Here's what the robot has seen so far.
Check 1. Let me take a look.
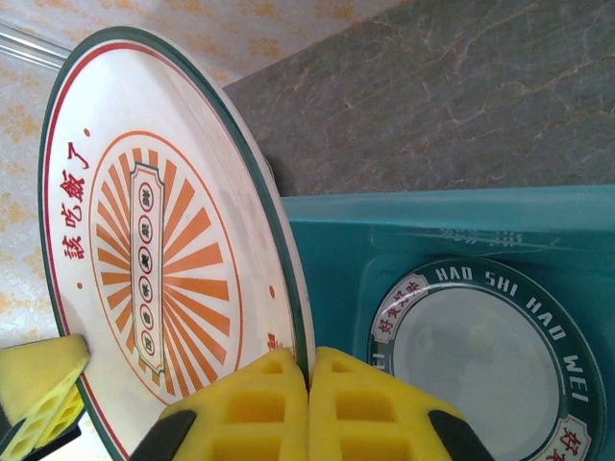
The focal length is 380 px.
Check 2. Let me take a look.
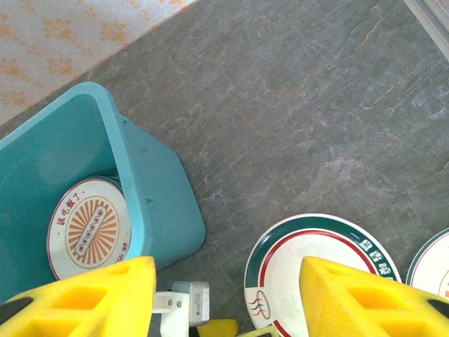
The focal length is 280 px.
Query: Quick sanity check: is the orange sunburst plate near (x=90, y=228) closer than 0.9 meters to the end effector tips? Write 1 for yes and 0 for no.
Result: 1
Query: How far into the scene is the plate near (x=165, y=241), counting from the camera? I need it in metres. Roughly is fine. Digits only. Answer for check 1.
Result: 0.14
